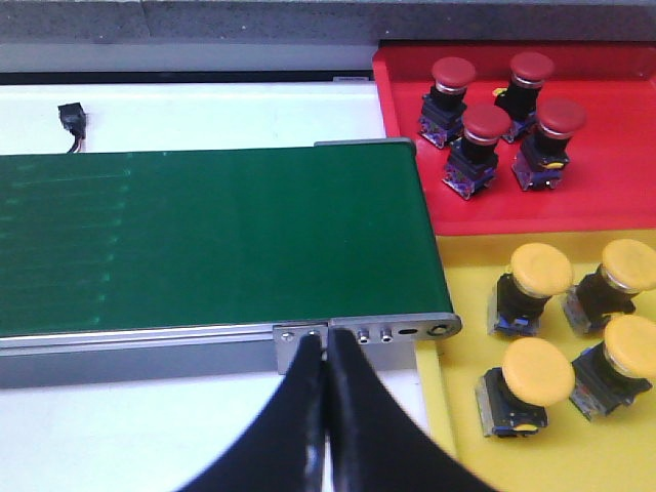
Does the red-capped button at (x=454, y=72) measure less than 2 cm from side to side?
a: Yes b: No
b
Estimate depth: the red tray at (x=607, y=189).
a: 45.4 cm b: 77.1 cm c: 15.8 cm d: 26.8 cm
a
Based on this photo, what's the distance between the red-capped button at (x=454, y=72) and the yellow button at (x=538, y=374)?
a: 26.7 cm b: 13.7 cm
a
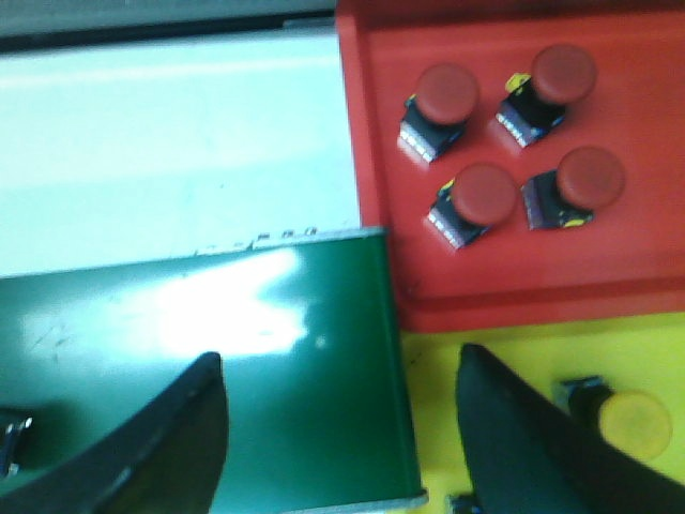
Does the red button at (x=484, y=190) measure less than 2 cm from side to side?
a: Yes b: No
b
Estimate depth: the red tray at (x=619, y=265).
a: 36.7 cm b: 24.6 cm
a
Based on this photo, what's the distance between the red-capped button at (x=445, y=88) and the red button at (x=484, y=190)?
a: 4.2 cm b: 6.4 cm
b
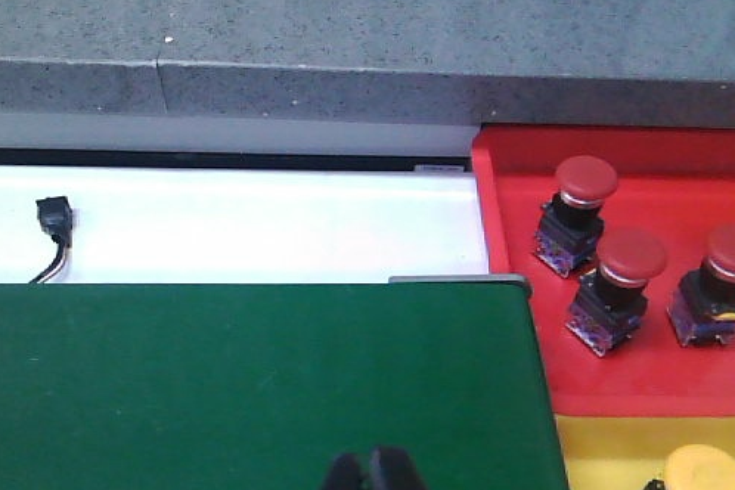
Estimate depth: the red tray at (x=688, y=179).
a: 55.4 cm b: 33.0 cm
a
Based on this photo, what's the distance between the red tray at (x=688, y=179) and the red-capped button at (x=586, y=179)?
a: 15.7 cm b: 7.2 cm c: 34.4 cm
a
